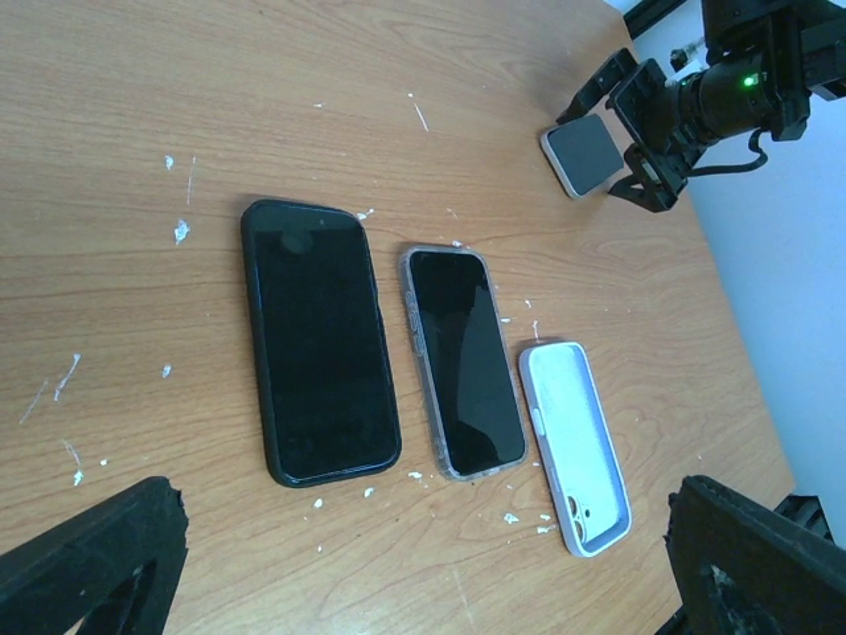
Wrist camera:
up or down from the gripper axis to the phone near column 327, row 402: down
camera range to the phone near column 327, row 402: 26.8 centimeters
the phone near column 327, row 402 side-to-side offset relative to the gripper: 5.1 centimeters to the left
